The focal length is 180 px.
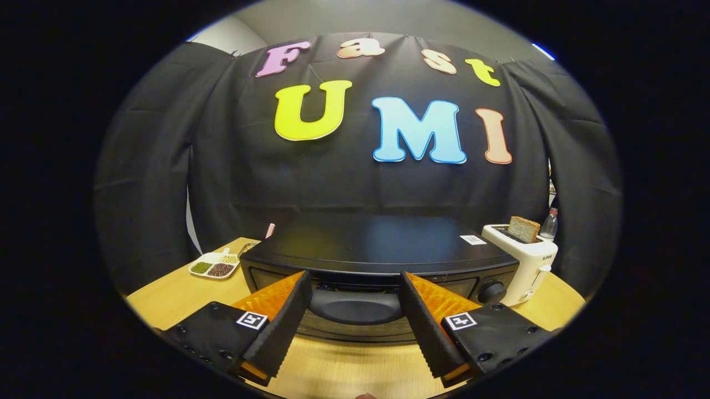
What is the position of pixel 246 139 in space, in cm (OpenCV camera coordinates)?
(-47.4, -29.9, 58.5)

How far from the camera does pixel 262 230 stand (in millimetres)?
641

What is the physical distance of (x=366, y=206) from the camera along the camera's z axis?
0.618m

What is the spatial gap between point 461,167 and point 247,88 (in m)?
1.050

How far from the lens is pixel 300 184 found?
2.006 ft

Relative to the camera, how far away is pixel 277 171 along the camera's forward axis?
1.987ft

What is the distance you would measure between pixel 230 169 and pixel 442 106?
928 mm

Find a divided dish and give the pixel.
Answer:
(213, 267)

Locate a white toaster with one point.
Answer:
[527, 266]

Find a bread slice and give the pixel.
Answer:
(523, 229)

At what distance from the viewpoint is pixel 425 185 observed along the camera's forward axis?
0.603 m

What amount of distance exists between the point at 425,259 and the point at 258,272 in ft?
0.604

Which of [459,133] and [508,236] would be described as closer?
[508,236]

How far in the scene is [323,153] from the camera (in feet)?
1.948

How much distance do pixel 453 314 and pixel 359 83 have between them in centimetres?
77.9

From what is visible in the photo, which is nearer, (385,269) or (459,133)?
(385,269)

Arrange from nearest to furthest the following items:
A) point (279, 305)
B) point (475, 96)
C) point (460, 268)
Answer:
point (279, 305), point (460, 268), point (475, 96)

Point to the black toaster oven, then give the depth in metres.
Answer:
(377, 246), 0.213 metres

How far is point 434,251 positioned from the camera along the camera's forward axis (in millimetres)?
197

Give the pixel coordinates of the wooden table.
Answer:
(166, 302)

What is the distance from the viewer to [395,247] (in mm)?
212

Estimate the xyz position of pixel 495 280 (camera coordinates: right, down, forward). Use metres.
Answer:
(0.165, 0.109, 0.148)
